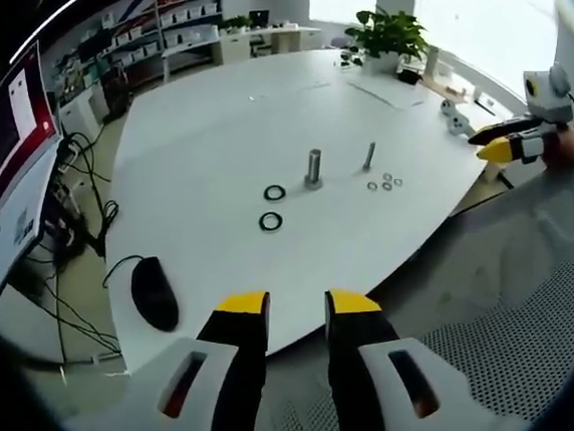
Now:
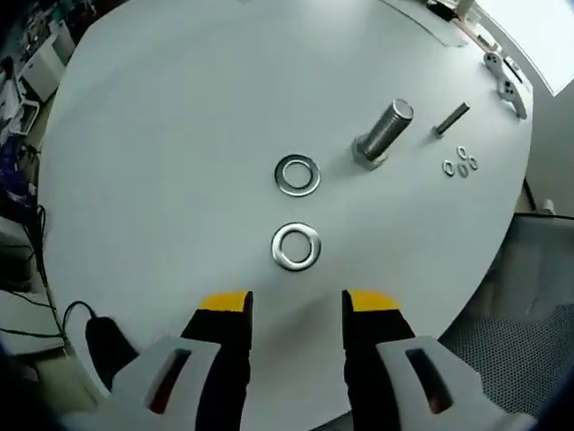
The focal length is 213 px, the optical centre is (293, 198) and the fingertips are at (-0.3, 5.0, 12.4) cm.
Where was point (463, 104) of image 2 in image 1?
[372, 144]
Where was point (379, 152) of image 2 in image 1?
[316, 179]
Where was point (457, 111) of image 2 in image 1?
[370, 149]
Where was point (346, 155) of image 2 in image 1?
[301, 182]
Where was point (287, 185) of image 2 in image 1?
[268, 198]
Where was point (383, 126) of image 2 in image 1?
[311, 163]
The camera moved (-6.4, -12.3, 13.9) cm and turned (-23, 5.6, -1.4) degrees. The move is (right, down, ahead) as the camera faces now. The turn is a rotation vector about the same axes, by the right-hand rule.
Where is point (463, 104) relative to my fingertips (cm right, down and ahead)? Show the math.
In image 1: (372, 144)
Lens distortion: too large to triangulate
Depth: about 14.9 cm
Right of the camera: about 17.2 cm
Down from the camera: about -9.5 cm
From the fingertips = (right, down, depth) - fingertips = (17.2, -9.5, 14.9) - (-0.3, 5.0, 12.4) = (17.5, -14.5, 2.5) cm
Between the fingers? no
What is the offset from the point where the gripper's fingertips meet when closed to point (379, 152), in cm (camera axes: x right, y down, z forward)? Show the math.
In image 1: (316, 179)
Lens distortion: too large to triangulate
Depth: about 15.8 cm
Right of the camera: about 6.9 cm
Down from the camera: about -3.7 cm
From the fingertips = (right, down, depth) - fingertips = (6.9, -3.7, 15.8) - (-0.3, 5.0, 12.4) = (7.2, -8.7, 3.4) cm
Between the fingers? no
